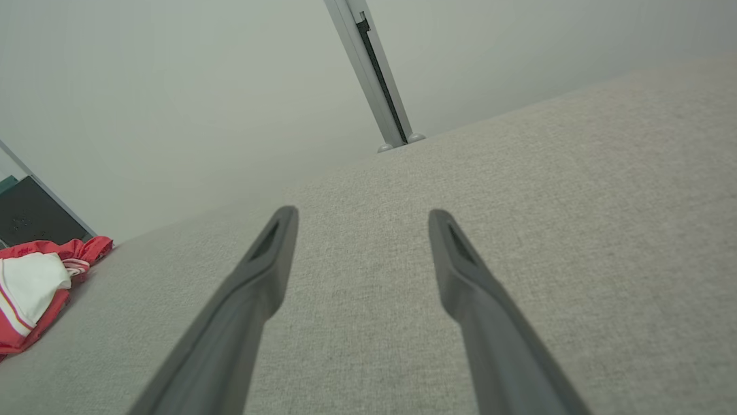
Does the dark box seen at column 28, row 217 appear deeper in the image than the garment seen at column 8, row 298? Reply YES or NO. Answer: YES
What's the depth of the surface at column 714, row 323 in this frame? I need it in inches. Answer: Roughly 5.7 in from the viewpoint.
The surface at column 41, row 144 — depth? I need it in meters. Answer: About 0.832 m.
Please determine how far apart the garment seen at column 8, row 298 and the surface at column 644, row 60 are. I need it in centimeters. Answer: roughly 103.4 cm
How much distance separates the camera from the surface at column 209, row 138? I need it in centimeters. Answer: Roughly 76.5 cm from the viewpoint.
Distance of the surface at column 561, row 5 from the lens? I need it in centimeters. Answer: That's 53.9 cm.
